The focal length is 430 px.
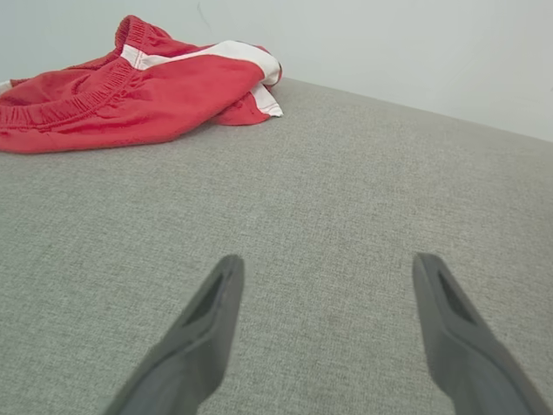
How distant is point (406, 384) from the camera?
193 mm

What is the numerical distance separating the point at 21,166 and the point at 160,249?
0.14 meters

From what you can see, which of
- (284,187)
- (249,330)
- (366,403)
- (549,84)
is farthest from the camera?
(549,84)

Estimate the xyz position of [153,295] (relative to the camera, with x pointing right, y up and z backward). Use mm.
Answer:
(-64, -47, -229)

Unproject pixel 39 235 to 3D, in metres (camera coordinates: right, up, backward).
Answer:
(-0.136, -0.017, -0.259)

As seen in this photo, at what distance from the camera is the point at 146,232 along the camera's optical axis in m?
0.26

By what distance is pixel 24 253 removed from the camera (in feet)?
0.81

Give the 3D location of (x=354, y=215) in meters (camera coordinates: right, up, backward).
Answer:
(0.054, -0.006, -0.282)

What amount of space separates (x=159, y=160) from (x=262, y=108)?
0.405 feet

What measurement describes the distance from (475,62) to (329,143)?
0.41m

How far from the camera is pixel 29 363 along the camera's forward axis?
0.20 meters

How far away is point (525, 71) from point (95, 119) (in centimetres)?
59.7

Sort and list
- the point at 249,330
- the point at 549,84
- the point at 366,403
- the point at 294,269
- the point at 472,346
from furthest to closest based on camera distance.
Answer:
1. the point at 549,84
2. the point at 294,269
3. the point at 249,330
4. the point at 366,403
5. the point at 472,346

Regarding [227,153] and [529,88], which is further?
[529,88]

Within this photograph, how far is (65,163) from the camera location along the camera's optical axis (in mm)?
320

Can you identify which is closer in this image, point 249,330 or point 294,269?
point 249,330

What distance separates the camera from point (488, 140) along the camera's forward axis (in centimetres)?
42.0

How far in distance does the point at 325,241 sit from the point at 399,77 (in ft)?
1.64

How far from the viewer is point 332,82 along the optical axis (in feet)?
2.33

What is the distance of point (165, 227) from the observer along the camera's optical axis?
267 millimetres

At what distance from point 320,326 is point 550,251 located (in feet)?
0.57

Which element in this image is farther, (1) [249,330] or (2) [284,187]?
(2) [284,187]

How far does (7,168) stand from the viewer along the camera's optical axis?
31.5 centimetres
